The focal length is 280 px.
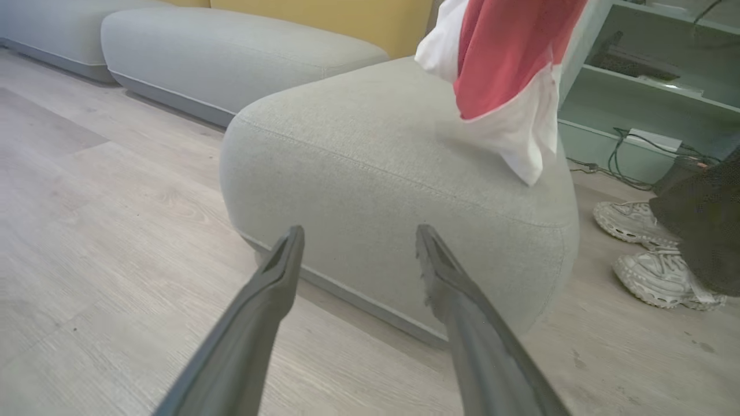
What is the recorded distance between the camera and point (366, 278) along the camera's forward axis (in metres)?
0.45

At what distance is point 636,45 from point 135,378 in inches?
76.14

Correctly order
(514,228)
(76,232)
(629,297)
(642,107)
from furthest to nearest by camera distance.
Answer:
(642,107) → (629,297) → (76,232) → (514,228)

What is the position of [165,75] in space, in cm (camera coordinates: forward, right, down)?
(108.5, -79.5, -48.8)

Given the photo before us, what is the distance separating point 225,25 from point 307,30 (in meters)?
0.31

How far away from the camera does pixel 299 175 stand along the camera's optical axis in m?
0.42

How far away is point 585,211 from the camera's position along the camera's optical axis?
3.441 ft

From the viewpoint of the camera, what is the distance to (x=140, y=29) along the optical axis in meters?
1.05

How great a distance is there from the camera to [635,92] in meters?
1.26

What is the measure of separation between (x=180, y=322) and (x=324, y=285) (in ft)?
0.88

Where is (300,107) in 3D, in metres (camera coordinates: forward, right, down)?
(0.463, -0.110, -0.150)

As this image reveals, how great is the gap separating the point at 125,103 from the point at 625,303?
193.5 cm

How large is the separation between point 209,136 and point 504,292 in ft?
3.64

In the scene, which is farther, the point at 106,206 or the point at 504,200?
the point at 106,206

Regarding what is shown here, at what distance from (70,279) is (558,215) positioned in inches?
33.67

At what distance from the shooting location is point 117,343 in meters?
0.46

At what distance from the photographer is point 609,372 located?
0.55 m

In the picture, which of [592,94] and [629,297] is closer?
[629,297]

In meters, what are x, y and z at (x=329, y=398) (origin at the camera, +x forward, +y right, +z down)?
(0.450, -0.061, 0.325)

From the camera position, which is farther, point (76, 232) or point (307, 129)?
point (76, 232)

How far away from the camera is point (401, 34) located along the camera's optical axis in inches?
45.58

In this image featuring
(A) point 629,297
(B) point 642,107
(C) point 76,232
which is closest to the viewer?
(C) point 76,232

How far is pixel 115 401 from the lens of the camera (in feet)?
1.29
